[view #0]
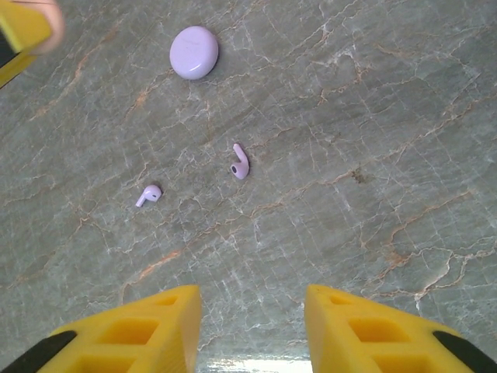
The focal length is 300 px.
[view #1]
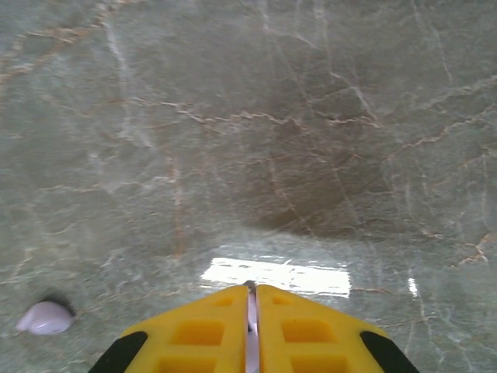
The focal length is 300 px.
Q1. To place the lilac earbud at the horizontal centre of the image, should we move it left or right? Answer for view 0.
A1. right

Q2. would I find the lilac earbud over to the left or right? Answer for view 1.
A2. left

